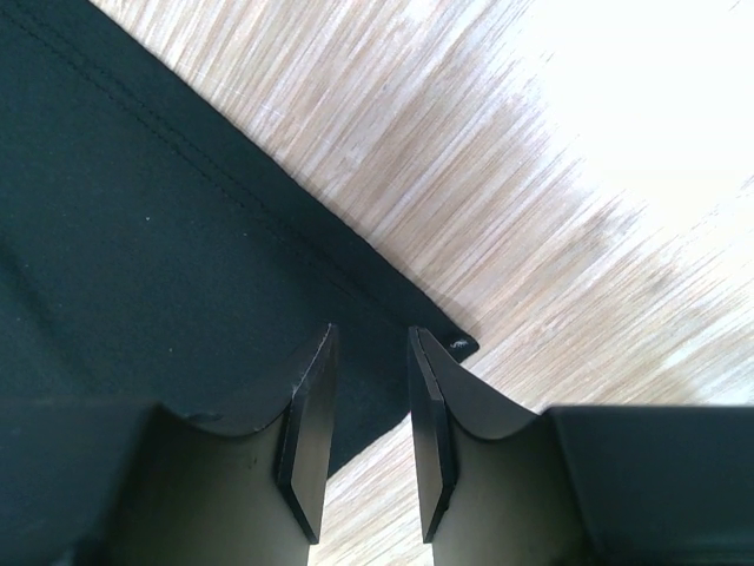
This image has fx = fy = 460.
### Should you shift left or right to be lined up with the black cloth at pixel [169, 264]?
It's left for the black cloth at pixel [169, 264].

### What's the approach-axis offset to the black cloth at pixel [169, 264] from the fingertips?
About 42 mm.

